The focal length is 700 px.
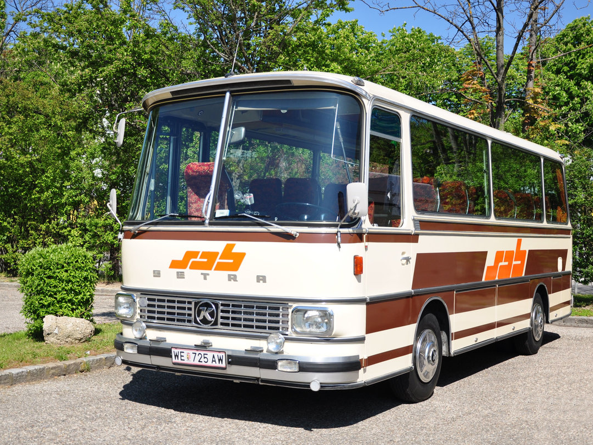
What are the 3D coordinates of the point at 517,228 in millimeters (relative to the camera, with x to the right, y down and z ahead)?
(3169, 79, 10023)

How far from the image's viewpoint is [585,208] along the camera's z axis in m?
16.2

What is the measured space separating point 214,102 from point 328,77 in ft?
4.09

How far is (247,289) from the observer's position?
616 cm

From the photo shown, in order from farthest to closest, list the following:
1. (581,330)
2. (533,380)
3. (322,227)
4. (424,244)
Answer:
1. (581,330)
2. (533,380)
3. (424,244)
4. (322,227)

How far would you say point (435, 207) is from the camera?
7.66 metres

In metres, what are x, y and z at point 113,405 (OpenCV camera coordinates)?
(-1.83, 1.83, 6.96)

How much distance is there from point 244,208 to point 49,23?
46.2 ft

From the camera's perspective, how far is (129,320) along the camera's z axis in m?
6.79

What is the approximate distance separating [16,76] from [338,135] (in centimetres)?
2190

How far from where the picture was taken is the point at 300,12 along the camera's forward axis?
1561 cm

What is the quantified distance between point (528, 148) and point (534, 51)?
6.28 m

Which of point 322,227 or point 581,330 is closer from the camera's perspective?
point 322,227

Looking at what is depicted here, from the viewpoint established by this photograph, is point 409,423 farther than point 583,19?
No

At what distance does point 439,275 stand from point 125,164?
12.7 m

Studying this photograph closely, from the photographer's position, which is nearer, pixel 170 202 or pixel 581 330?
pixel 170 202

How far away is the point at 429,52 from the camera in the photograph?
100ft

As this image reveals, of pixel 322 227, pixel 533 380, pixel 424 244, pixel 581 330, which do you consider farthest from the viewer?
pixel 581 330

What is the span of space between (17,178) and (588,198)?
15718 mm

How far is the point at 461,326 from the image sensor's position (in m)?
8.15

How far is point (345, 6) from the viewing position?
683 inches

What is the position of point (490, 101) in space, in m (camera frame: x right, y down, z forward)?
(4.48, -2.80, 16.09)

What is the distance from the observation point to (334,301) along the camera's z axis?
5.89 meters
